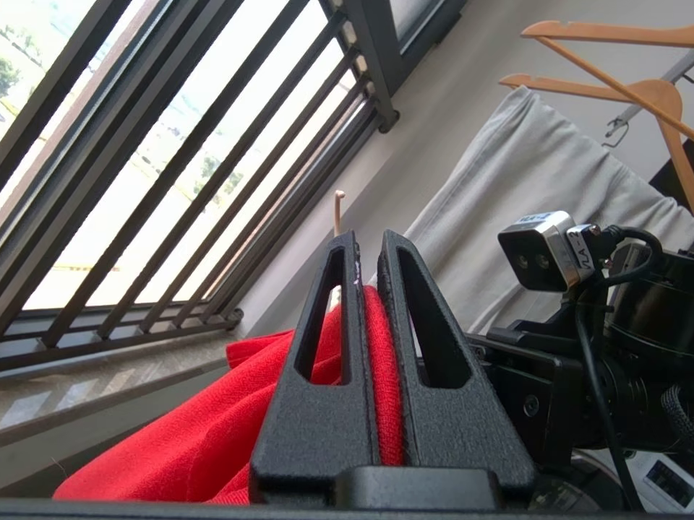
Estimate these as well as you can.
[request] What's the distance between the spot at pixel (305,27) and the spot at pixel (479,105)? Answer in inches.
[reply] roughly 25.6 in
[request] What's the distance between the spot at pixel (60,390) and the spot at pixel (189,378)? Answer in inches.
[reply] roughly 15.5 in
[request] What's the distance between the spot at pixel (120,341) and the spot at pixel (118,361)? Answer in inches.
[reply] roughly 2.1 in
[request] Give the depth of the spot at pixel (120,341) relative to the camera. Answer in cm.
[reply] roughly 92.2 cm
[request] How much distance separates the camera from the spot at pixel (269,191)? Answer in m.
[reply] roughly 1.104 m
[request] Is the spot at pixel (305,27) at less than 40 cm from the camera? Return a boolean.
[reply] false
